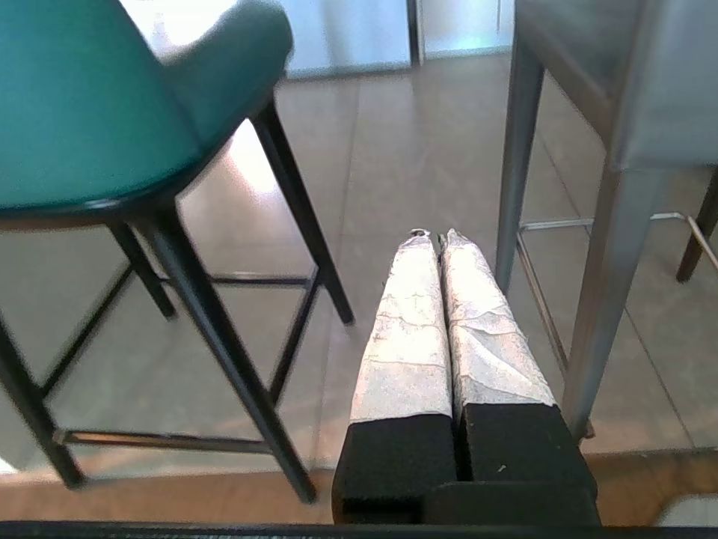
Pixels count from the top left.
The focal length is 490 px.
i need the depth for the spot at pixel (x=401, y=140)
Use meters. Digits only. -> 1.577
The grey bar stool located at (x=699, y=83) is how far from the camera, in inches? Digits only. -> 12.9
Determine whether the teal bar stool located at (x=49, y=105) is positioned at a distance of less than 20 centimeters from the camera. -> no
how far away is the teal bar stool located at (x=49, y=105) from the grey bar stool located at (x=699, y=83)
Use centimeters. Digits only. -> 44.8
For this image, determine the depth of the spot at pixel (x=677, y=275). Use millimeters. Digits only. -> 963
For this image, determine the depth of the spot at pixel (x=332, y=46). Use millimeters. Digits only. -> 1978
